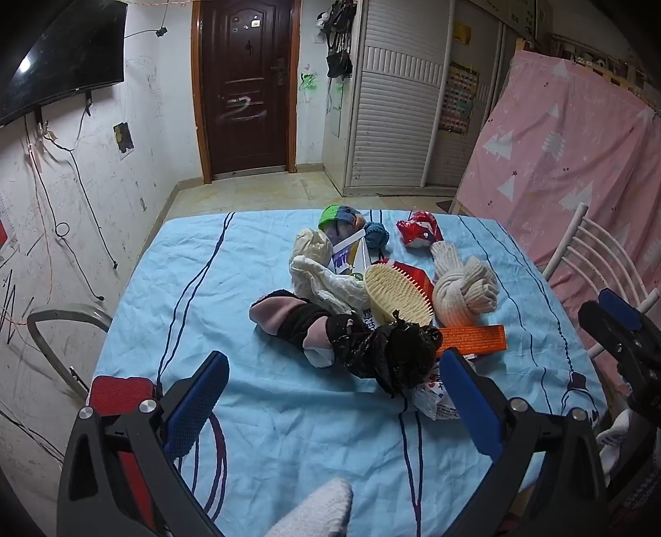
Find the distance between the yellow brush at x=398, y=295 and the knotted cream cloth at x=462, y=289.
Around 5.8 cm.
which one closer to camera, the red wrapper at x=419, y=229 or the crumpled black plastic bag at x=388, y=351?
The crumpled black plastic bag.
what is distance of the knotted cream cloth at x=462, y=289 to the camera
Around 20.0 cm.
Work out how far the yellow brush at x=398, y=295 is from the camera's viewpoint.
Around 21.4 cm.
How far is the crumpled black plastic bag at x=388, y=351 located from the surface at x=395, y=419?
Around 6.4 cm.
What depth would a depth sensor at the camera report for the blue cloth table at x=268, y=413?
Around 16.3 cm.
